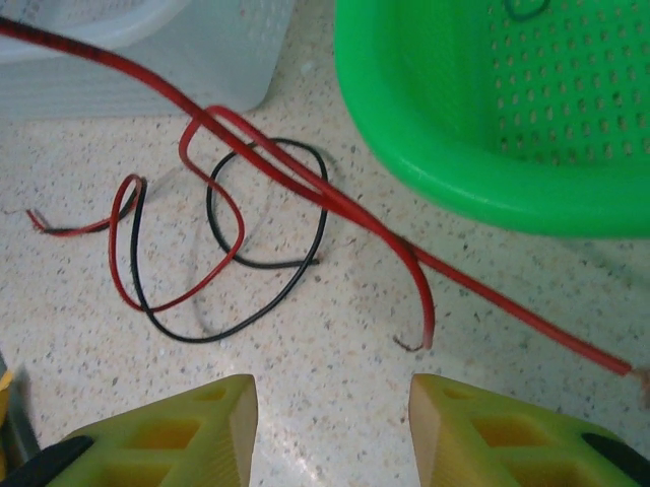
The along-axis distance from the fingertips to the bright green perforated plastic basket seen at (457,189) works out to 2.0 cm.
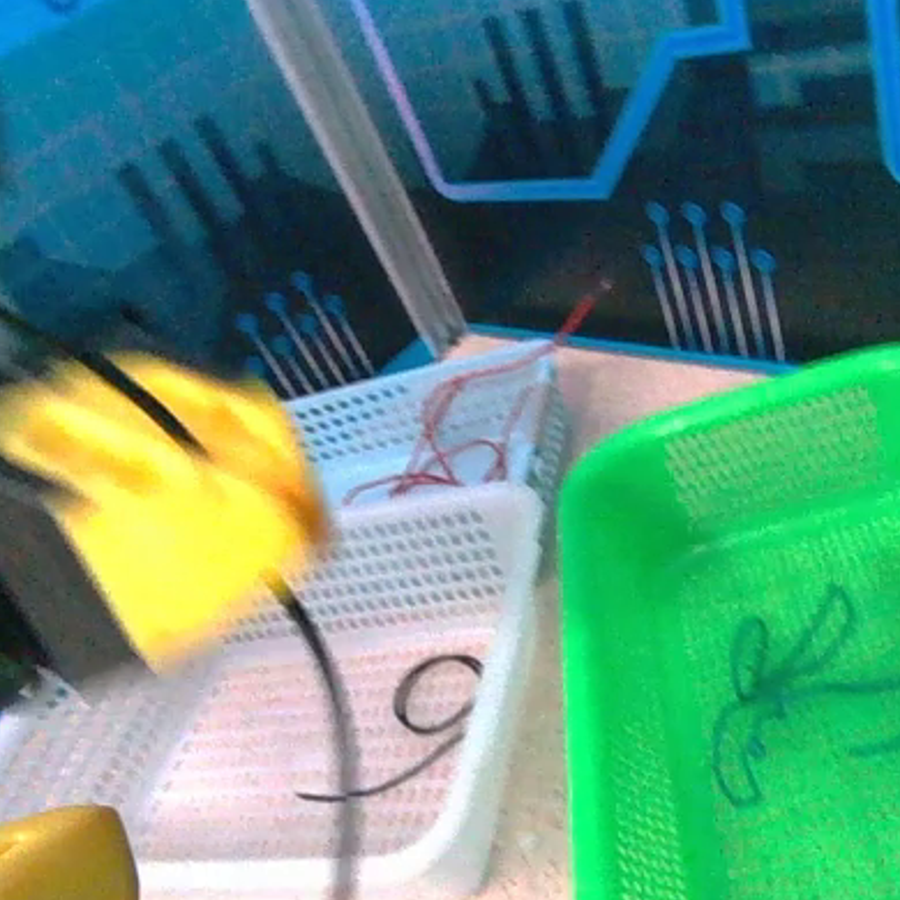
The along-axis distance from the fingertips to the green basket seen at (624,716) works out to 30.2 cm.
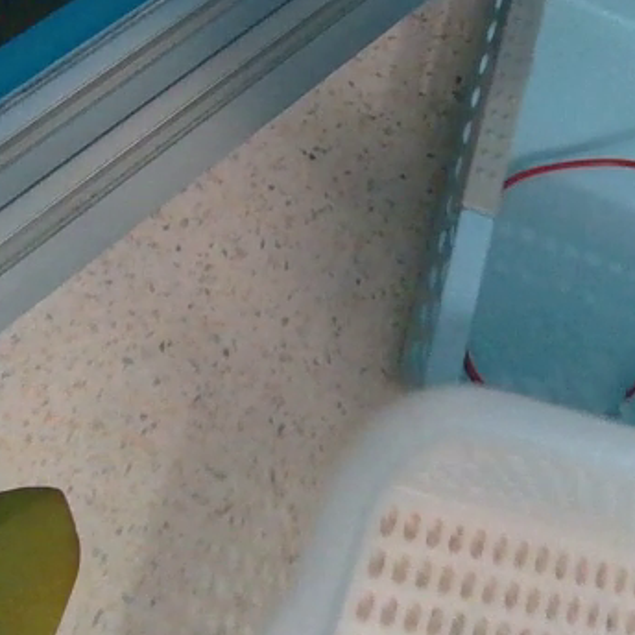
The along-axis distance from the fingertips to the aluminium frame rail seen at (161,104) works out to 20.0 cm.
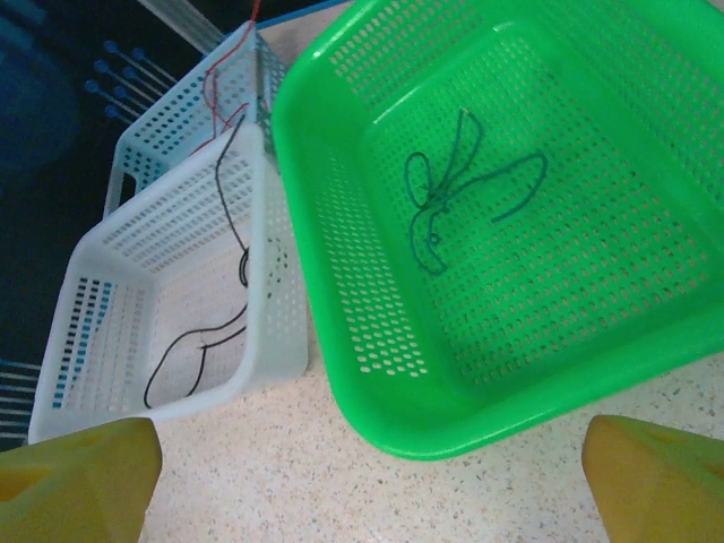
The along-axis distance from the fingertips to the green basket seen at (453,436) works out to 9.2 cm.
